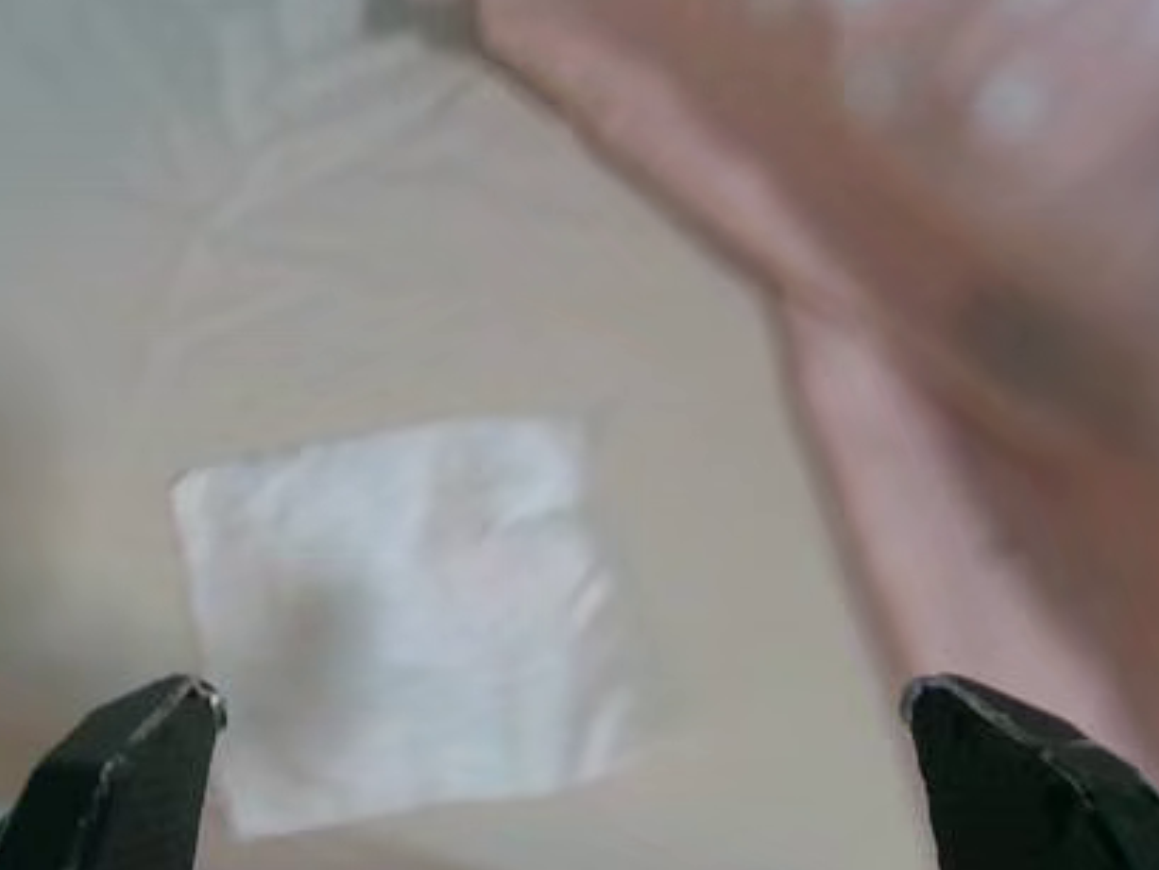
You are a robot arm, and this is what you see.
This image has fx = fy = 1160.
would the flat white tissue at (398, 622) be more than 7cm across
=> Yes.
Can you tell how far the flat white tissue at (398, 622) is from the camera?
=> About 27.7cm from the camera.
